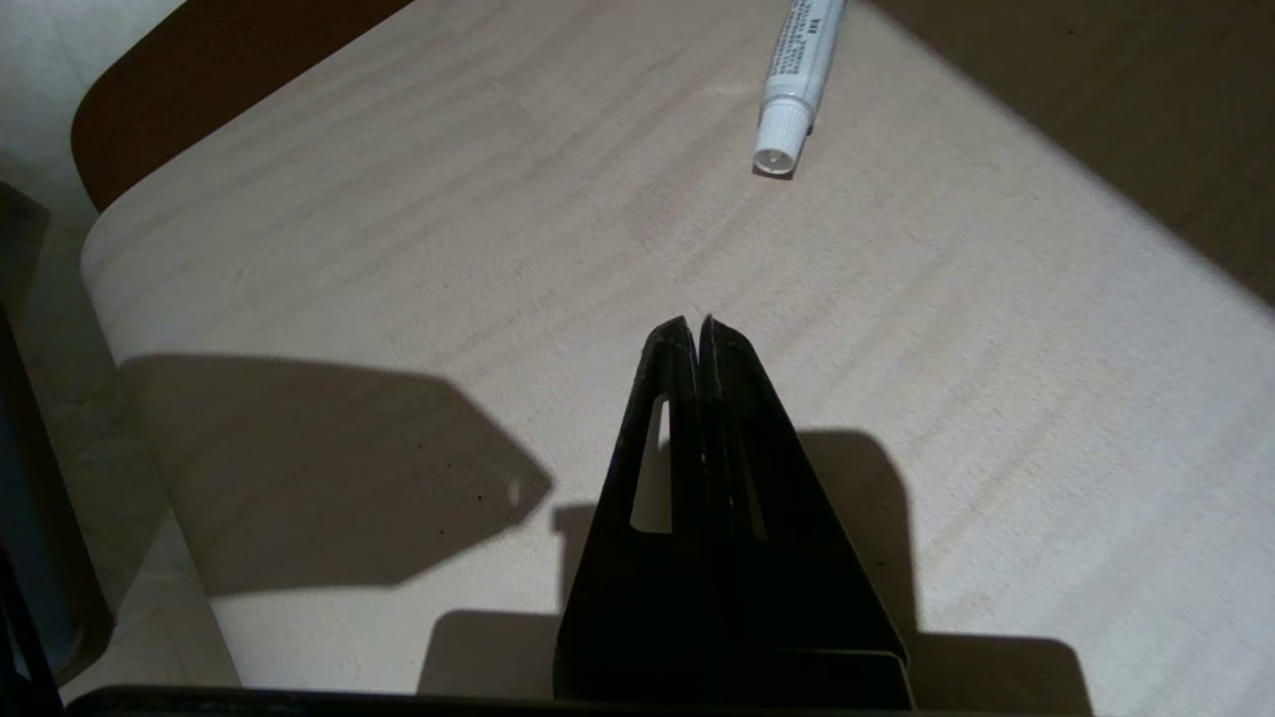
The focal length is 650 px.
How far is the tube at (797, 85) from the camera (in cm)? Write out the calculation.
Real size ≈ 1.2 cm
Edges: (766, 77), (823, 92)
Apparent size = √((823 − 766)² + (92 − 77)²) = 59 px
Depth = focal length × real size / apparent size = 650 × 1.2 / 59 = 13.2 cm
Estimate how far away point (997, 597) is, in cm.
10.3
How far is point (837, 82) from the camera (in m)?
0.14
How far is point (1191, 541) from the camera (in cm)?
9.9
